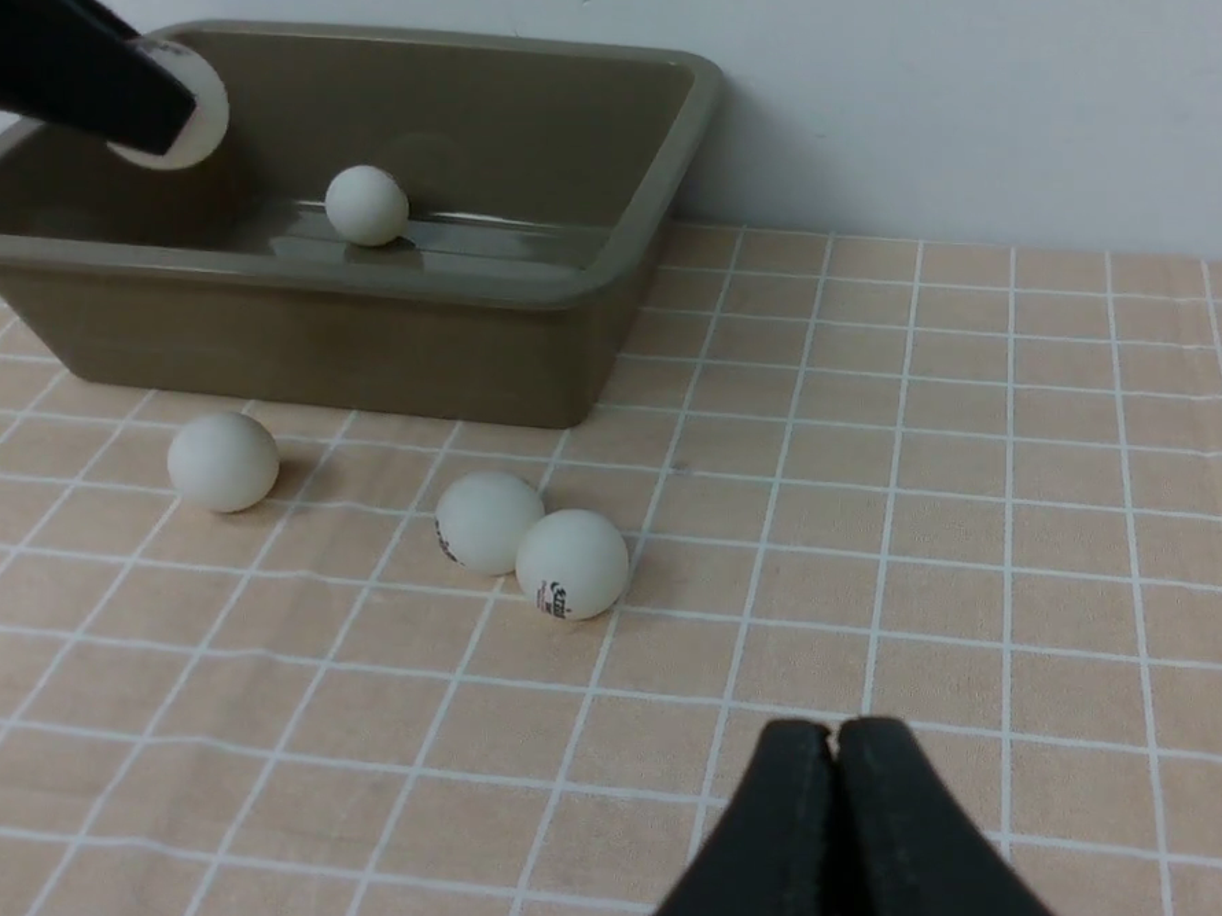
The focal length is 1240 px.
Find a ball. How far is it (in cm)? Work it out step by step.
Location: (220, 449)
Edge pixels: (223, 412), (223, 512)
Size in the image = 512 - 412 = 100 px
Physical size ≈ 4.0 cm
Depth = focal length * physical size / size in the image = 1240 * 4.0 / 100 = 49.6 cm
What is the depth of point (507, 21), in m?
0.623
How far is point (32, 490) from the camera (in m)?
0.521
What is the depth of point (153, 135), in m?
0.378
